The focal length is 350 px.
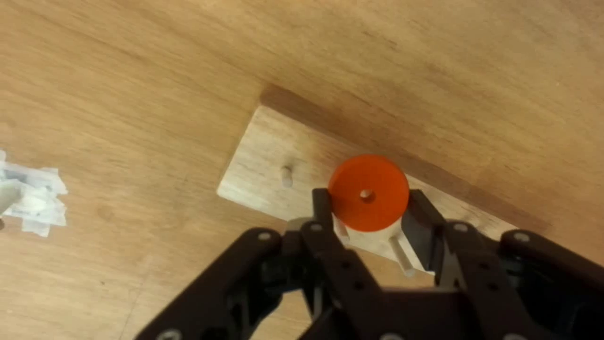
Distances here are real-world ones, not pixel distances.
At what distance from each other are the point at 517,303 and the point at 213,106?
5.63 inches

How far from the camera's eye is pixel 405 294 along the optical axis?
9.4 cm

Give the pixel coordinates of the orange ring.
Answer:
(367, 216)

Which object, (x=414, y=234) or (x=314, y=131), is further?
(x=314, y=131)

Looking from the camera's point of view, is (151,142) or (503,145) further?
(503,145)

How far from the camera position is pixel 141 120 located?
0.548 ft

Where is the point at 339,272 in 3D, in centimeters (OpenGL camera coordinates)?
(1.0, -2.7, -9.3)

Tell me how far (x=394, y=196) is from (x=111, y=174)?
0.463ft

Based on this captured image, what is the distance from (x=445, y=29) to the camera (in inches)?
6.57

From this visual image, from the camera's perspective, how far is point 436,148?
19.7 centimetres

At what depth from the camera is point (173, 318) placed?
0.272 feet

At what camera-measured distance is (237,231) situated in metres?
0.204

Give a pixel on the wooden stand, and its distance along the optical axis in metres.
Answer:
(253, 157), 0.182 metres

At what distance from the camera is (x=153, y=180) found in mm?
182

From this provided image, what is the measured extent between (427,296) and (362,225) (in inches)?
2.52

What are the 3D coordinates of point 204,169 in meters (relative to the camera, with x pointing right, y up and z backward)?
(-0.052, 0.001, -0.184)

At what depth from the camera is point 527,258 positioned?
4.35 inches

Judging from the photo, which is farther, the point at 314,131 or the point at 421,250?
the point at 314,131

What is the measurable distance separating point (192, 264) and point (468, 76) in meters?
0.189
